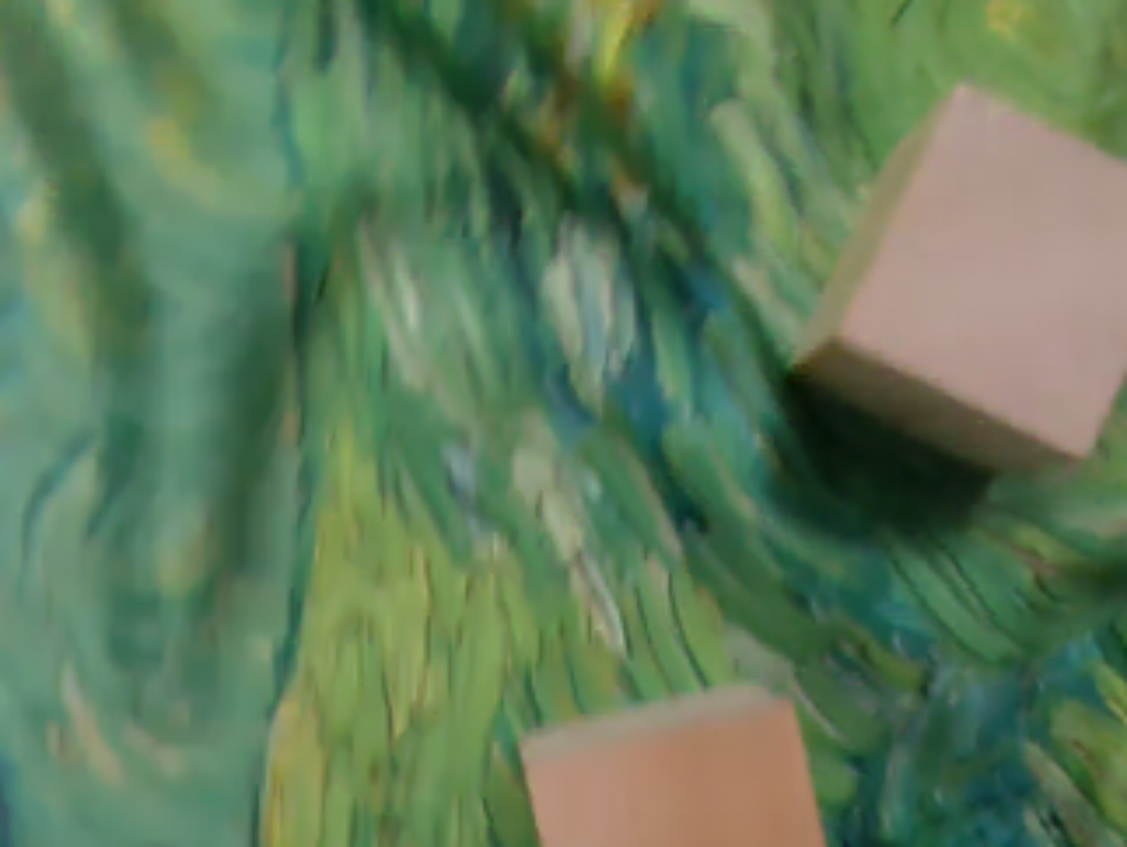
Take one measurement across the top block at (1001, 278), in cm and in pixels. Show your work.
Real size ≈ 7.1 cm
Opposite edges: (927, 439), (1067, 137)
Size in pixels = sqrt((1067 - 927)^2 + (439 - 137)^2) = 333 px
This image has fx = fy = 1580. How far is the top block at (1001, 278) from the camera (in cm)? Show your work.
Distance = focal length * real size / size in pixels = 1580 * 7.1 / 333 = 33.7 cm
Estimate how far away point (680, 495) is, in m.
0.377
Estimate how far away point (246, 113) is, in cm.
37.1
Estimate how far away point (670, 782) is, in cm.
32.9
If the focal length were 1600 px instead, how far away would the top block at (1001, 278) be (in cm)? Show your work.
Distance = focal length * real size / size in pixels = 1600 * 7.1 / 333 = 34.1 cm
